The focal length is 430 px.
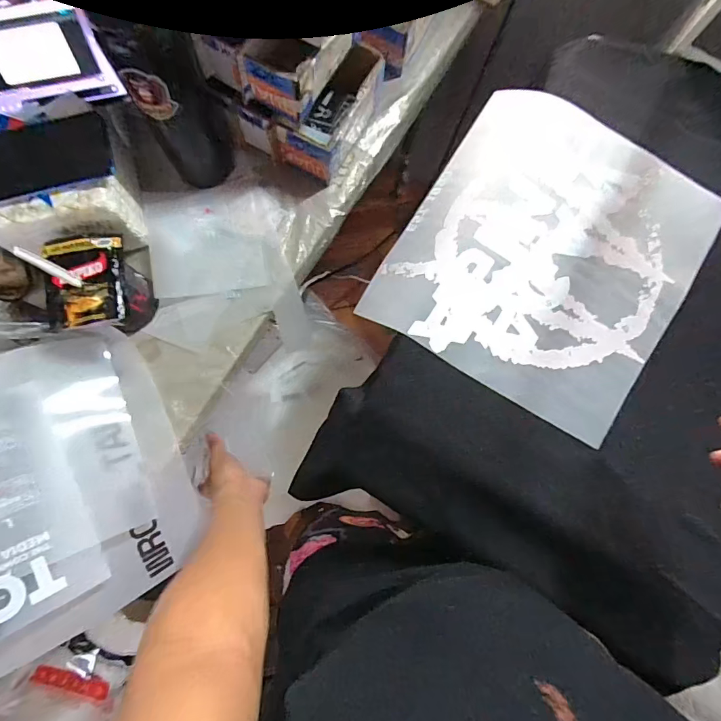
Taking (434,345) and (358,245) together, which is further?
(358,245)

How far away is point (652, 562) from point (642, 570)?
0.01 m

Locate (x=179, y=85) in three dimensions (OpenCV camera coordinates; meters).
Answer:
(-0.199, -0.303, 0.468)

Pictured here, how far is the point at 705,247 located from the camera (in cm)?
47.1

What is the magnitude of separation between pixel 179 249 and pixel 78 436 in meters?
0.26

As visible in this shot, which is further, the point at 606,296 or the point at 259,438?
the point at 259,438

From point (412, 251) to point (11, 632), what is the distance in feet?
1.82

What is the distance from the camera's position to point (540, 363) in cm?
44.1

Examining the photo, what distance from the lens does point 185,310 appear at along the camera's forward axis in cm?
57.6

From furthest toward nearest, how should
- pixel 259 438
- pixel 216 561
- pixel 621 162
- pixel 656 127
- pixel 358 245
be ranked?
pixel 358 245 > pixel 259 438 > pixel 656 127 > pixel 621 162 > pixel 216 561

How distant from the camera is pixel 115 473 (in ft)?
1.64

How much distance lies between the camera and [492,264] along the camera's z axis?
0.45 meters

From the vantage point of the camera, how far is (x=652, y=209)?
18.70 inches

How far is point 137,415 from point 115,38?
396mm

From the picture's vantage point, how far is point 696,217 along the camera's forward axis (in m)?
0.48

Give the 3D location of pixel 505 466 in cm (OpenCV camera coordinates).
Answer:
(14.4, 10.5, 42.3)

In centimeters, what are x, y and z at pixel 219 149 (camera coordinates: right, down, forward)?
(-19.4, -28.9, 58.4)

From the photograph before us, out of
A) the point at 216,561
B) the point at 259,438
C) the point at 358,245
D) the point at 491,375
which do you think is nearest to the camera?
the point at 216,561

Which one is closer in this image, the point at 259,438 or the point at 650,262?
the point at 650,262

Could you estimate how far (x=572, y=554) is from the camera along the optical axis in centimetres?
40.5

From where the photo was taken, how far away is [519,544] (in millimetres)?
413

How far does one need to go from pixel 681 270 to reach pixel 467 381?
0.882ft

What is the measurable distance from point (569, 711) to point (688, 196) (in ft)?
1.70
